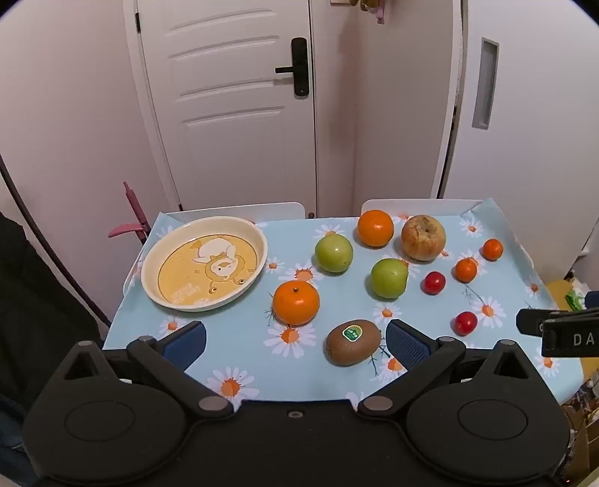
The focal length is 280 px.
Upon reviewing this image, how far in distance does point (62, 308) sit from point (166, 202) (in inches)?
41.04

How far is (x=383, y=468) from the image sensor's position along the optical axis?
0.132ft

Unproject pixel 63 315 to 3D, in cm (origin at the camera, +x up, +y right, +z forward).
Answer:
(-13.3, -54.7, 47.6)

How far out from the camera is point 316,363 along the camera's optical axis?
1.004ft

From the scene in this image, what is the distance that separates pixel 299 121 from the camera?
1.181m

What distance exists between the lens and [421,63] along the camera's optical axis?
0.465m

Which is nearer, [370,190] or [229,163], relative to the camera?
[370,190]

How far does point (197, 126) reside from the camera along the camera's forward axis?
116.8cm

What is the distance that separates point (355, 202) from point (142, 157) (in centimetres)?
109.7

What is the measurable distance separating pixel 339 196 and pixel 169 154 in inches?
36.64

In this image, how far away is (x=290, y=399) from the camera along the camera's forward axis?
10.85 inches

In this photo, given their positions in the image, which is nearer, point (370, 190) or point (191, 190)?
point (370, 190)

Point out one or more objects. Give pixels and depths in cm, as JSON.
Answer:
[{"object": "green sticker", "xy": [352, 332], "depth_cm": 29.3}, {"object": "table", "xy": [232, 337], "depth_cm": 33.8}]

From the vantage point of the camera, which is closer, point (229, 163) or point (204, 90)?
point (204, 90)

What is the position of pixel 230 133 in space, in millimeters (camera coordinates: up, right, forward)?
(596, -313, 1209)

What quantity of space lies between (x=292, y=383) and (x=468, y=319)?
0.233m

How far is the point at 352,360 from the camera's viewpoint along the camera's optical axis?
0.285m

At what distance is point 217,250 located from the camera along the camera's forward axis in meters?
0.453
